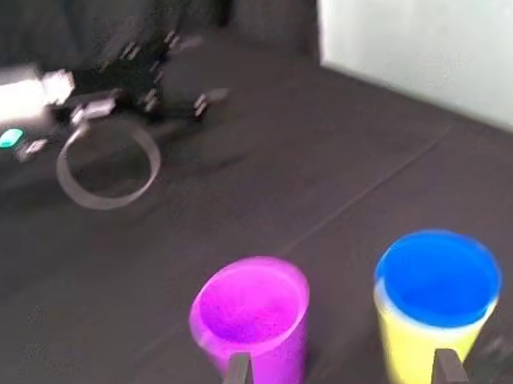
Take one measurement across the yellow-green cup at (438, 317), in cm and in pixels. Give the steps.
Real size ~ 6.1 cm
Edges: (375, 279), (474, 338)
Apparent size = sqrt((474 - 375)**2 + (338 - 279)**2) = 115 px
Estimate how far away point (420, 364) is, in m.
0.254
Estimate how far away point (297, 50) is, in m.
0.938
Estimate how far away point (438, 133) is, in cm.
53.0
